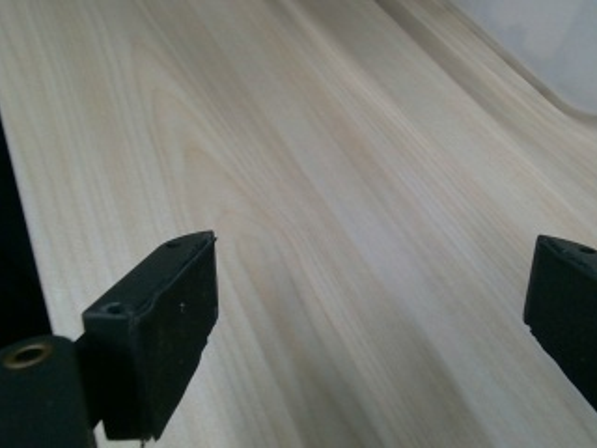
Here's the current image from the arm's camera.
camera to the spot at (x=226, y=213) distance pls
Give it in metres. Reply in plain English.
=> The distance between the lens and the spot at (x=226, y=213) is 0.163 m.
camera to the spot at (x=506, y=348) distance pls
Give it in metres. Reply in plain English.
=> The distance between the lens and the spot at (x=506, y=348) is 0.128 m.
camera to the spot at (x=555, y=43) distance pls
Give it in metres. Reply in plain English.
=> The distance between the lens and the spot at (x=555, y=43) is 0.161 m.
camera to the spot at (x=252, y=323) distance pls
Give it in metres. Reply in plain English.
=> The distance between the lens and the spot at (x=252, y=323) is 0.141 m.
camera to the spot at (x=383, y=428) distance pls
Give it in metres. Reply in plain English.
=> The distance between the lens and the spot at (x=383, y=428) is 0.121 m.
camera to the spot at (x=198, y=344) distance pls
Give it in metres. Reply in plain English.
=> The distance between the lens and the spot at (x=198, y=344) is 0.087 m.
